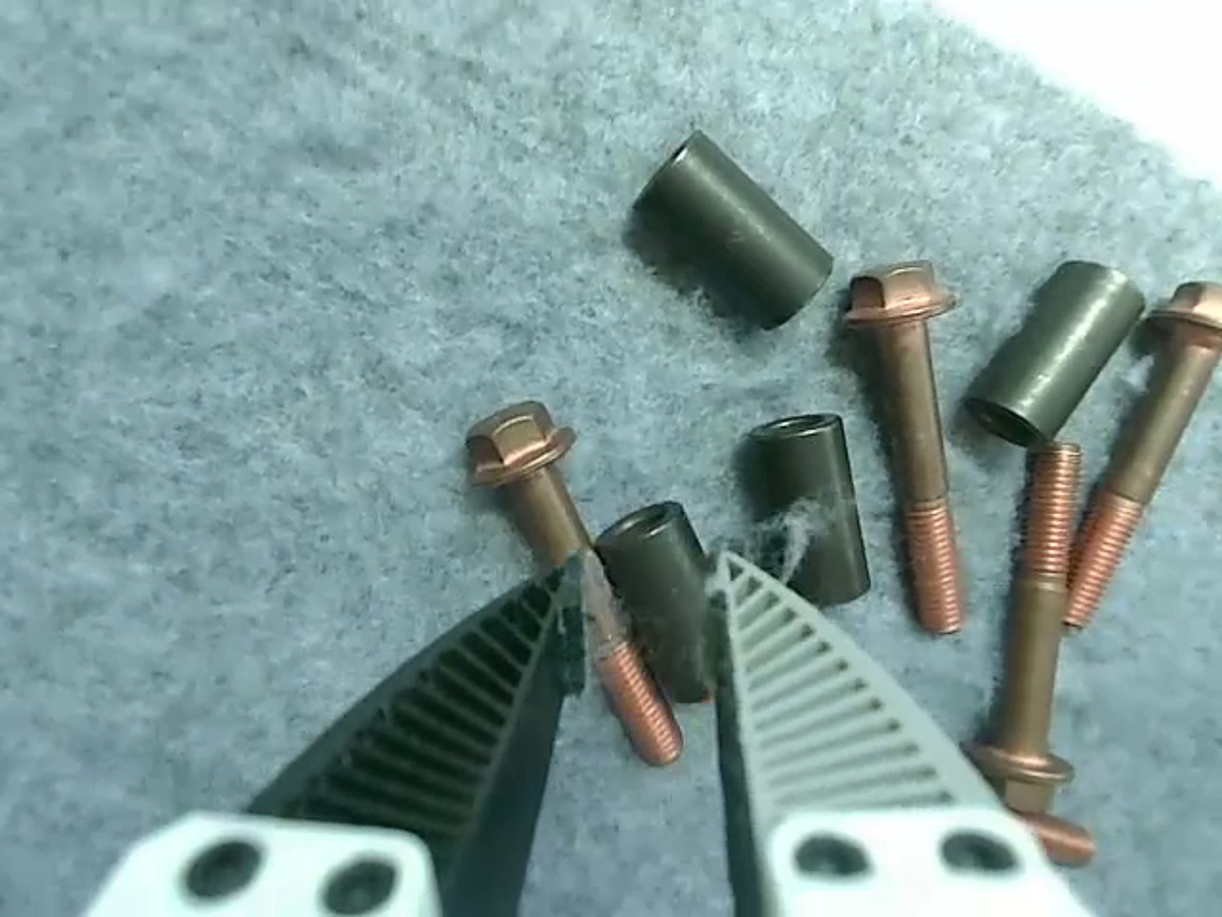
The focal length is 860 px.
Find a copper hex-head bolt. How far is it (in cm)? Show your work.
Position in the image: (1186, 363)
Endpoints: (1097, 608), (1202, 283)
Apparent span = sqrt((1202 - 1097)^2 + (608 - 283)^2) = 342 px
Actual span: about 7.0 cm
Depth = focal length * actual span / apparent span = 860 * 7.0 / 342 = 17.6 cm
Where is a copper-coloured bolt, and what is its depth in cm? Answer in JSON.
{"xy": [516, 447], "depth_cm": 14.4}
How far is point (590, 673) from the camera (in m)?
0.165
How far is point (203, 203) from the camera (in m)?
0.144
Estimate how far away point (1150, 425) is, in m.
0.175
